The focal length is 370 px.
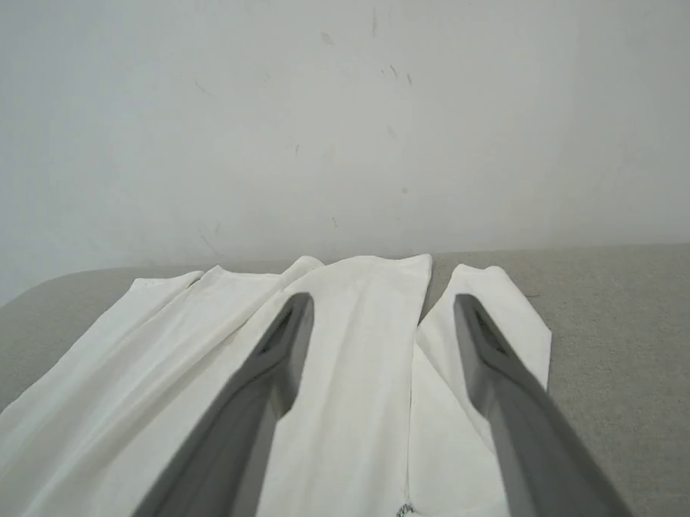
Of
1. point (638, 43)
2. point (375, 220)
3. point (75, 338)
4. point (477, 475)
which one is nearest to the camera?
point (477, 475)

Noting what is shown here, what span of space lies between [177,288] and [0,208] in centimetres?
62.6

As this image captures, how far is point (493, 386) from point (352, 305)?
0.323 meters

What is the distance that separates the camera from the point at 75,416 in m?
0.350

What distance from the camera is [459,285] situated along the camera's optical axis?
0.387 m

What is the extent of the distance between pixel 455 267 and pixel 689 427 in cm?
25.9

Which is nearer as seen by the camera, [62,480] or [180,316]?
[62,480]

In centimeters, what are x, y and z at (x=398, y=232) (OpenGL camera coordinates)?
(8.8, 4.3, -61.4)

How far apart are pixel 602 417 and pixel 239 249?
0.633 metres

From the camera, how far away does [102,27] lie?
0.549 m

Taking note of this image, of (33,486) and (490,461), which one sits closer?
(490,461)

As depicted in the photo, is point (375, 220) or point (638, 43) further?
point (375, 220)

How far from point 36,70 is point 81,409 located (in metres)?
0.568

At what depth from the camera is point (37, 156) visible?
72.9 centimetres

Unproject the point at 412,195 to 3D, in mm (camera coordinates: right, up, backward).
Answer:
(103, 97, -570)

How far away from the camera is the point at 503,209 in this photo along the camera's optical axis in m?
0.543

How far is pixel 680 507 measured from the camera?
0.608ft

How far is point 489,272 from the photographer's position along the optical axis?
385mm

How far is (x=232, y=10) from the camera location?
1.600ft

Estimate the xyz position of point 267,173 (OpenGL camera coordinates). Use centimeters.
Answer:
(-12.5, 13.7, -61.8)

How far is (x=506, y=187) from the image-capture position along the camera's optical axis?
522mm

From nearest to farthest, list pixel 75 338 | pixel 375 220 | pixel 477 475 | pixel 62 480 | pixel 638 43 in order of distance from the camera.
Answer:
pixel 477 475 → pixel 62 480 → pixel 638 43 → pixel 75 338 → pixel 375 220

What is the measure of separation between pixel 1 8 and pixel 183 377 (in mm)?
644
